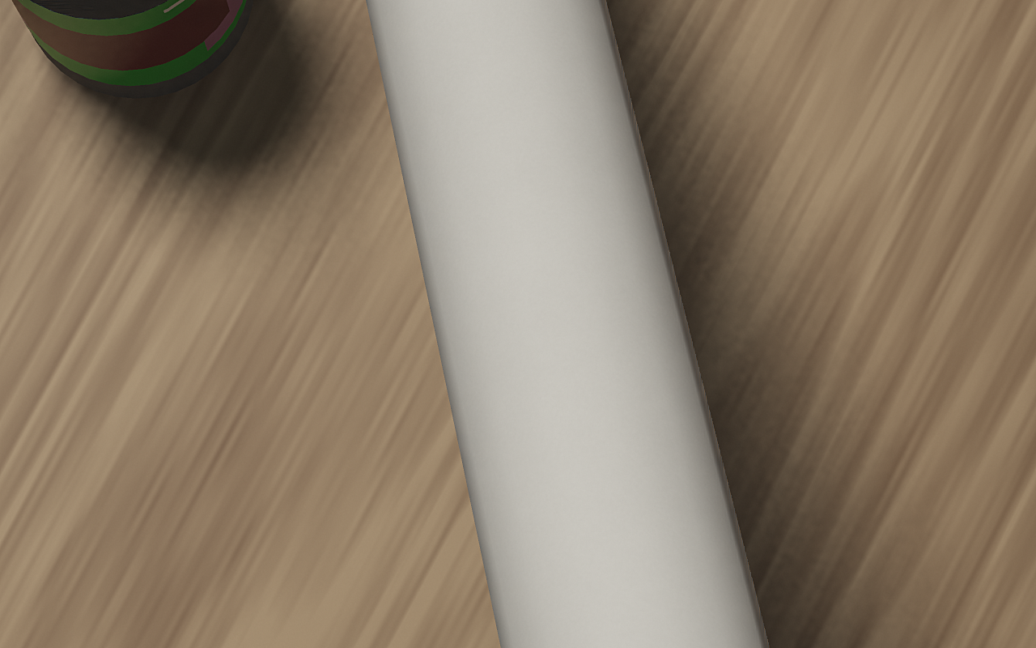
Query: Which is nearer in depth, the spot at pixel [67, 54] or the spot at pixel [562, 603]?
Result: spot at pixel [562, 603]
Query: Checking: how far is the spot at pixel [87, 59] from my camera right now, in centimeters?
Result: 77.2
Query: Range to the spot at pixel [610, 427], in centimeters?
Result: 59.3
Query: Between the spot at pixel [496, 87] and the spot at pixel [495, 616], what's the distance, in centimeters?
Result: 9.4
